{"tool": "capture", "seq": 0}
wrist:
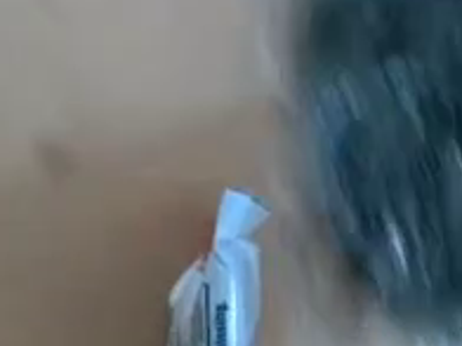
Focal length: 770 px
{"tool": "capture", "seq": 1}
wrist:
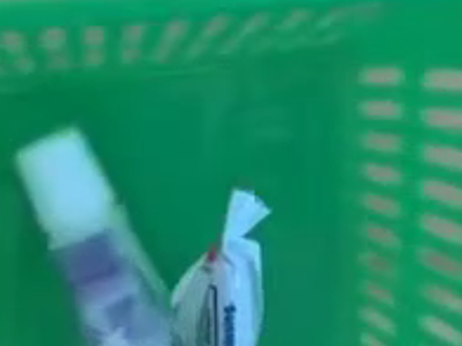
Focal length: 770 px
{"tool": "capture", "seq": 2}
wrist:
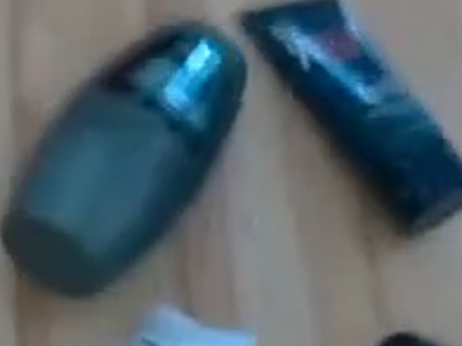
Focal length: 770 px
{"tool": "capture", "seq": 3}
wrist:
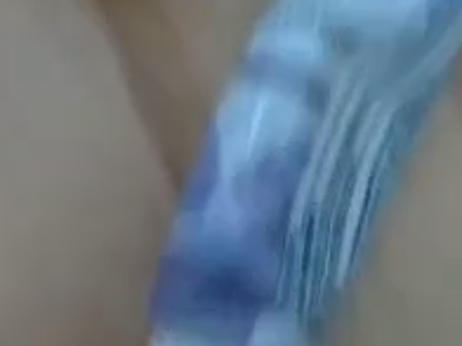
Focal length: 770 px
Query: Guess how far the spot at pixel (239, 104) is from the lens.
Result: Roughly 9.9 centimeters
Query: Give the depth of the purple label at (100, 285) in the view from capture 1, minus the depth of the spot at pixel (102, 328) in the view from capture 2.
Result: -5.1 centimeters
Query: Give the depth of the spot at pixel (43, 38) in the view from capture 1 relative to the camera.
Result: Roughly 13.0 centimeters
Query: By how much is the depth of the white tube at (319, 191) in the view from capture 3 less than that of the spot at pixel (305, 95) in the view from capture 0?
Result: 3.1 centimeters
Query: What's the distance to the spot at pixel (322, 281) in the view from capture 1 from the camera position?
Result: Roughly 19.8 centimeters
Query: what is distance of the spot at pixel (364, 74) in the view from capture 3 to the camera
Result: Roughly 10.2 centimeters
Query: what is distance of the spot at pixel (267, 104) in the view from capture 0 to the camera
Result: Roughly 12.7 centimeters
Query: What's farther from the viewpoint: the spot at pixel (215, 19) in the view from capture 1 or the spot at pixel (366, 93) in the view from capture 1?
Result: The spot at pixel (366, 93) in the view from capture 1
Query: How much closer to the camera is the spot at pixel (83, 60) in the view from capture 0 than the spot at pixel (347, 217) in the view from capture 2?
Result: 15.6 centimeters
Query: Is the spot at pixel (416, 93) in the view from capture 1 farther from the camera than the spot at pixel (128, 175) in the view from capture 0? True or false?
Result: True
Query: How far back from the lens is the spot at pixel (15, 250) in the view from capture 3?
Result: Roughly 10.8 centimeters
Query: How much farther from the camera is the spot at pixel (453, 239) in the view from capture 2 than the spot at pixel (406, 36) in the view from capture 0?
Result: 14.7 centimeters
